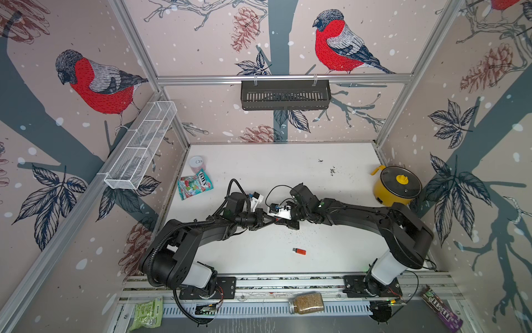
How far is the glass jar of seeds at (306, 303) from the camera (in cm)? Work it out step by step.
Edges: (288, 306), (323, 300)
True size: about 11.9 cm
Size in pixels = sqrt((323 - 288)^2 + (306 - 300)^2) = 36 px
Focal length: about 200 px
Depth = focal length * true size / size in pixels = 200 * 11.9 / 36 = 66.1 cm
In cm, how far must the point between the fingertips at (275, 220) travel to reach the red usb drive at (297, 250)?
15.1
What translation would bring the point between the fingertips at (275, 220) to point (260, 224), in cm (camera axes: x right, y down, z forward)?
-5.8, -1.3, -8.7
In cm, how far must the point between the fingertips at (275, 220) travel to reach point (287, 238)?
10.6
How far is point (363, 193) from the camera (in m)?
1.008
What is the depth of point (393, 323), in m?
0.681
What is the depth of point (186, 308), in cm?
71.3
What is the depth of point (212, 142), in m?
1.268
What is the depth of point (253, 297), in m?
0.730
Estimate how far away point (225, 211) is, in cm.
72.9
